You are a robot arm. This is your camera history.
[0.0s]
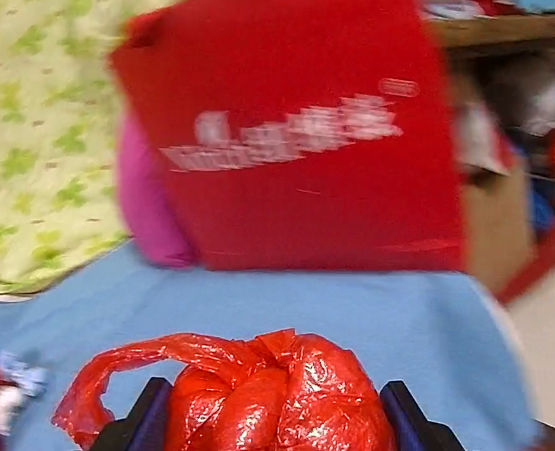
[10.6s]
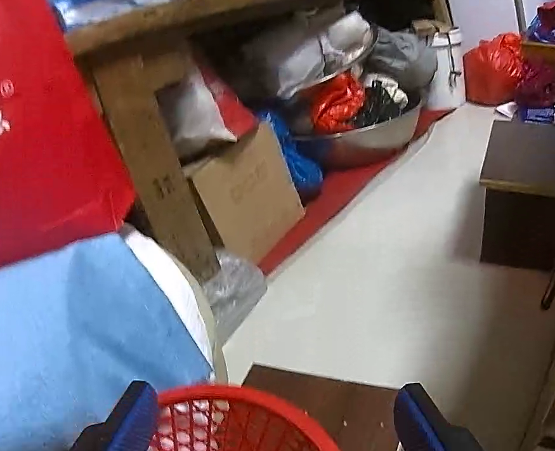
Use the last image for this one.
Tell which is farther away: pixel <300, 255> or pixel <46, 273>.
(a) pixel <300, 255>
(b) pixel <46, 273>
a
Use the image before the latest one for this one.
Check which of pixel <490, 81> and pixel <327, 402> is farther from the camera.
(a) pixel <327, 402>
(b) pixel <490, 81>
b
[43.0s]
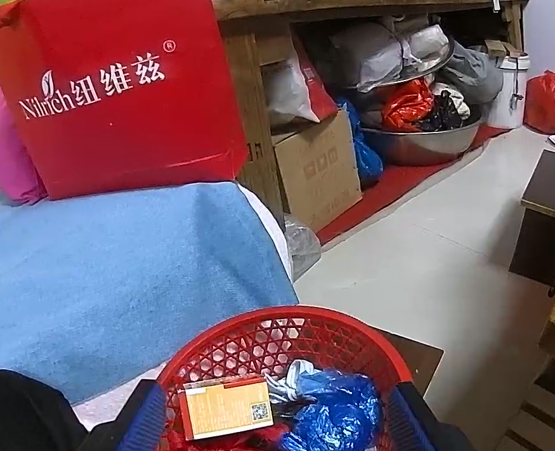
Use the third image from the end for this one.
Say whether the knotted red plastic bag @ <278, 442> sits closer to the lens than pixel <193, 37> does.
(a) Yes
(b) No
a
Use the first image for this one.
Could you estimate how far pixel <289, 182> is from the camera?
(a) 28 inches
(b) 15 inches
b
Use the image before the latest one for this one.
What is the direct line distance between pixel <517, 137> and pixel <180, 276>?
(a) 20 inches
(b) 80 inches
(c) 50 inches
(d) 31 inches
d
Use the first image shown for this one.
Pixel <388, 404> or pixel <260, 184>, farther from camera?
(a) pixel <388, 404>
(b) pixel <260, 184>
b
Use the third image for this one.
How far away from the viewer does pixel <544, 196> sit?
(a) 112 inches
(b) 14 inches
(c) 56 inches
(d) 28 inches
d
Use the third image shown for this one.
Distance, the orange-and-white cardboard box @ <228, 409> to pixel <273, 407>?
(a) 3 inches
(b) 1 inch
a
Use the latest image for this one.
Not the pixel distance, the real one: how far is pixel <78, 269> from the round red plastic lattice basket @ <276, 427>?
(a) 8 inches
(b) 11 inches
b
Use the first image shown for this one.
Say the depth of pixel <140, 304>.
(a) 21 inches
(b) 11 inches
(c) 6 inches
a
